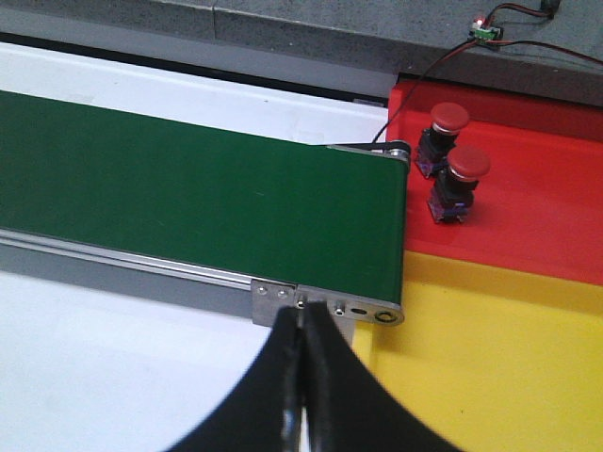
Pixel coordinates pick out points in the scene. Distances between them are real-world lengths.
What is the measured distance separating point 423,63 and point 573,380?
1.133 ft

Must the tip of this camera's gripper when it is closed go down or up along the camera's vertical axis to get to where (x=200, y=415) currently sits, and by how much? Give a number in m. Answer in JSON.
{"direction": "down", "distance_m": 0.116}

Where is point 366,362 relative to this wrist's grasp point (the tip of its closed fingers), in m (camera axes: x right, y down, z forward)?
(0.047, 0.077, 0.229)

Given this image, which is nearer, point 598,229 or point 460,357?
point 460,357

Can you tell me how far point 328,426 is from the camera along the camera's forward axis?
0.218 ft

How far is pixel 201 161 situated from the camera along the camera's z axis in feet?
1.338

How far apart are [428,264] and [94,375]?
28.8cm

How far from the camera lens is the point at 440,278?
0.421m

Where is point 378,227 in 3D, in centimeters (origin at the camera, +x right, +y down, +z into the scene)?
(6.5, 1.0, 37.6)

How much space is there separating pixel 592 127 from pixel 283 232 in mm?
418

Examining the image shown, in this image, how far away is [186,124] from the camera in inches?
17.07

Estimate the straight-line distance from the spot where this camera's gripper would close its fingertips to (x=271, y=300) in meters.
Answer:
0.243

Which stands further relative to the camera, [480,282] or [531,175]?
[531,175]

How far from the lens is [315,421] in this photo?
0.271 feet

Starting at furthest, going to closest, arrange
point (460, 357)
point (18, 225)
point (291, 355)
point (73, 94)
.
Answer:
point (73, 94)
point (460, 357)
point (18, 225)
point (291, 355)

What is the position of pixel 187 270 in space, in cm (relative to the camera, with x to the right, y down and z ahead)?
(-8.3, 4.2, 34.8)

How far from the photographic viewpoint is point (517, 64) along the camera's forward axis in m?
0.500

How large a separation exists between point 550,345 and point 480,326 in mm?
58

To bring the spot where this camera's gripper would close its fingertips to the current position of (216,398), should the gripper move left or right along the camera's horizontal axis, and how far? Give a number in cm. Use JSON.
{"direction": "left", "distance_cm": 6.5}

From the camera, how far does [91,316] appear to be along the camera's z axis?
387mm

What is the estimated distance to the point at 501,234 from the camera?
0.467 metres

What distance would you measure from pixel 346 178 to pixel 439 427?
20.9 centimetres

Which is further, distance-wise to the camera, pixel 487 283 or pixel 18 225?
pixel 487 283

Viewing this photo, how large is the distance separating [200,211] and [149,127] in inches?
4.40

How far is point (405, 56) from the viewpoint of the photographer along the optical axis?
0.519 meters

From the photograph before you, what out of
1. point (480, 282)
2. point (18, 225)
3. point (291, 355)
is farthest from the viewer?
point (480, 282)

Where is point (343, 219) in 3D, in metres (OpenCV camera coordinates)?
(0.037, 0.004, 0.379)
